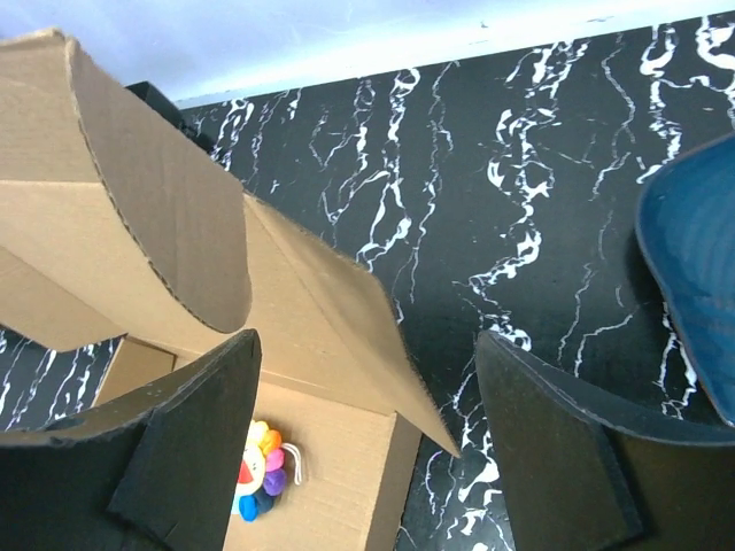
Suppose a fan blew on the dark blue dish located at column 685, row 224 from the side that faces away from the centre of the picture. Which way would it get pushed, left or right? left
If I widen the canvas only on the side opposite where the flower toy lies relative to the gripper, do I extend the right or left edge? right
